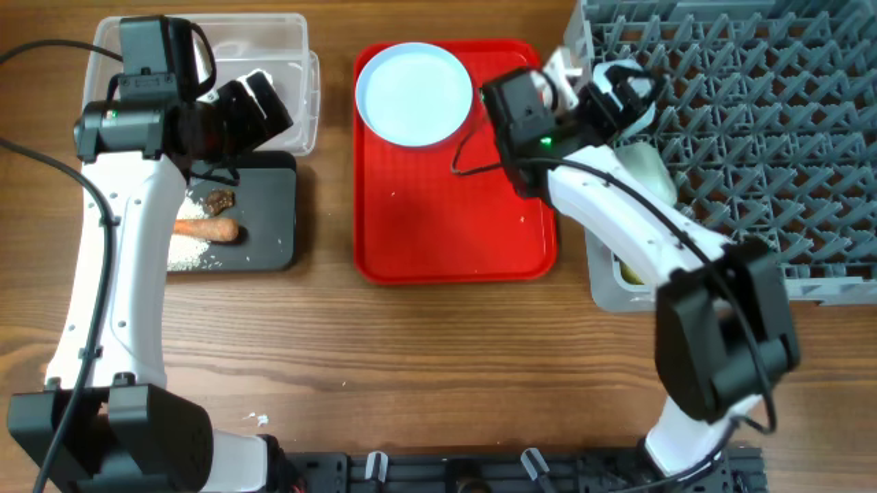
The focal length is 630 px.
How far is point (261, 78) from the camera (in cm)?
67.4
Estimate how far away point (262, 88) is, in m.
0.676
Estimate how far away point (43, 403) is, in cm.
39.3
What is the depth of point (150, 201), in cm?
46.1
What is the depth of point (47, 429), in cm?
39.2
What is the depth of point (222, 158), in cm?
66.8
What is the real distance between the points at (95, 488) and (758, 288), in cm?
49.7
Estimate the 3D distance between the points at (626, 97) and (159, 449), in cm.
56.5
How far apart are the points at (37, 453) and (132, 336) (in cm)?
9.5
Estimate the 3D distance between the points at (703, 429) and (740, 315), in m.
0.114
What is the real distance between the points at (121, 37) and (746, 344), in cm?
56.5
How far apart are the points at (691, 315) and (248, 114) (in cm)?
47.2
